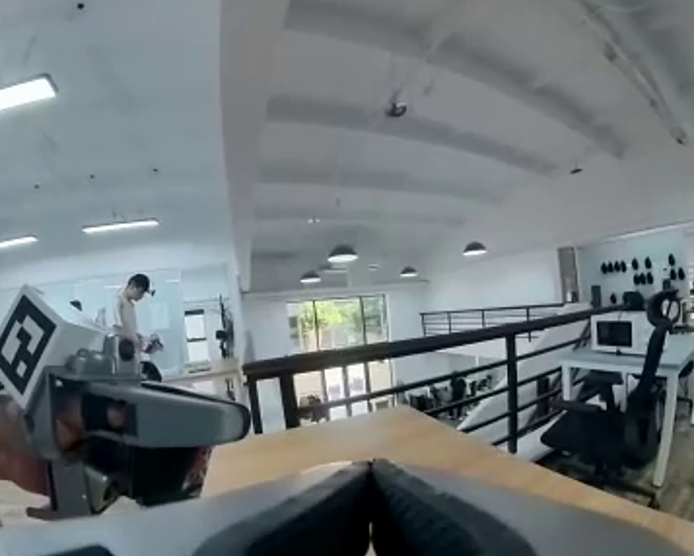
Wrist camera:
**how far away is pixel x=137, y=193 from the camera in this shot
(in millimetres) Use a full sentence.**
The range from the camera to pixel x=137, y=193 is 4433 millimetres.

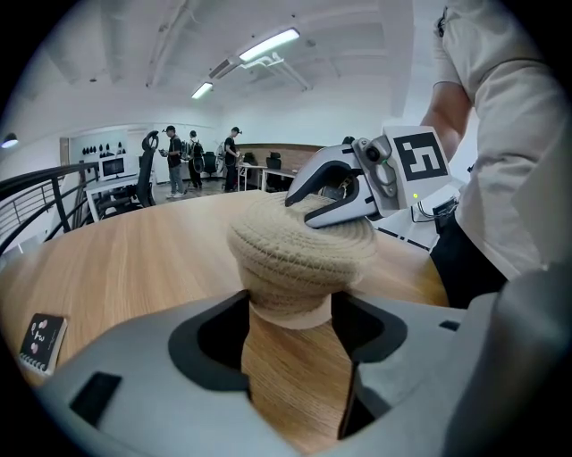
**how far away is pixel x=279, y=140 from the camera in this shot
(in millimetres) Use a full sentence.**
The range from the camera to pixel x=279, y=140 is 3129 millimetres.

